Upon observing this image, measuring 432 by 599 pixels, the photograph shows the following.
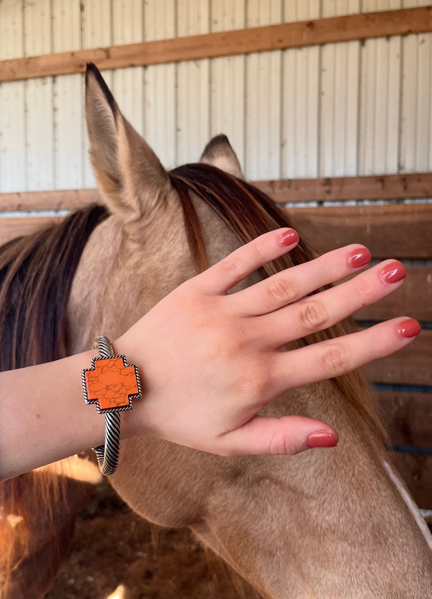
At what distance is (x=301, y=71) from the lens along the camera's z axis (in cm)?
261

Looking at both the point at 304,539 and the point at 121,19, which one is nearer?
the point at 304,539

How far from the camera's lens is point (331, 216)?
244 cm

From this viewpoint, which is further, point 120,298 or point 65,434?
point 120,298

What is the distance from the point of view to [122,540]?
2027 mm

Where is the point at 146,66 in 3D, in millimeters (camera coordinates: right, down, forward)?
(-501, -1683, 2920)

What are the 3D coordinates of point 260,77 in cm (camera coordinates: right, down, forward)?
(30, -148, 268)

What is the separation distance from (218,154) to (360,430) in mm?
837

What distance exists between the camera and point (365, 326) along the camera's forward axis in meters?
2.59

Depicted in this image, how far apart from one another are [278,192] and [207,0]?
139cm

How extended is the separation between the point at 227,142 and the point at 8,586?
1476mm

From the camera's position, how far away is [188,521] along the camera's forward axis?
754mm

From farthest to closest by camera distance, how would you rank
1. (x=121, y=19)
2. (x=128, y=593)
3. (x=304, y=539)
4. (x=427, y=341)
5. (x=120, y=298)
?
(x=121, y=19)
(x=427, y=341)
(x=128, y=593)
(x=120, y=298)
(x=304, y=539)

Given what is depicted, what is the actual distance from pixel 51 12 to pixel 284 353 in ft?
12.4

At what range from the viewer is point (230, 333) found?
17.0 inches

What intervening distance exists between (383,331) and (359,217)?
2206 mm

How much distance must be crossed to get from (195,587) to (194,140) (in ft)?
8.60

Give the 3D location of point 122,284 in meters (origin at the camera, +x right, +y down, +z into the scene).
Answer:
(-0.17, -0.03, 0.75)

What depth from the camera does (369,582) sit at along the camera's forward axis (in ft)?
1.86

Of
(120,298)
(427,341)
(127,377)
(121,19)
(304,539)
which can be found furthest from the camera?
(121,19)

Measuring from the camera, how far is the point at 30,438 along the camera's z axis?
1.45 ft

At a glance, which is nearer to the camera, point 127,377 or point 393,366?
point 127,377

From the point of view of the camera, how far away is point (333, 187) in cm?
255
